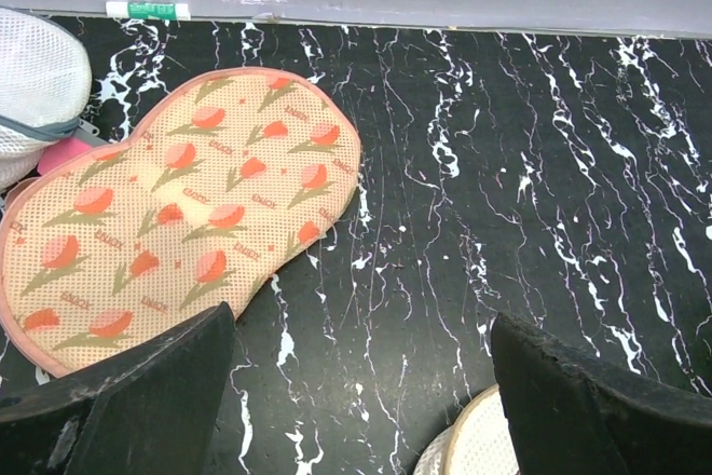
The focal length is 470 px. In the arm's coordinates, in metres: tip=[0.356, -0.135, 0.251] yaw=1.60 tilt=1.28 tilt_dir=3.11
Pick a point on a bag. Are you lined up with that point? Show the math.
Bag: at (3, 72)
Where the gripper would land if lowered straight down: (304, 403)
Gap right in the image ≈ -0.271 m
Gap up in the image ≈ 0.259 m
Image right, in the arm's axes = (cos(yaw), sin(yaw)) = (cos(1.60), sin(1.60)) = (-0.029, 1.000)
Image up, in the arm's axes = (-sin(yaw), cos(yaw)) = (-1.000, -0.029)
Move = gap right × image right + gap up × image up = -0.271 × (-0.029, 1.000) + 0.259 × (-1.000, -0.029) = (-0.251, -0.279) m
New position = tip + move = (0.356, -0.135) + (-0.251, -0.279) = (0.105, -0.414) m
Distance to move = √((-0.251)² + (-0.279)²) = 0.375 m
Lined up (within 0.02 m)? 0.375 ≥ 0.02, so no
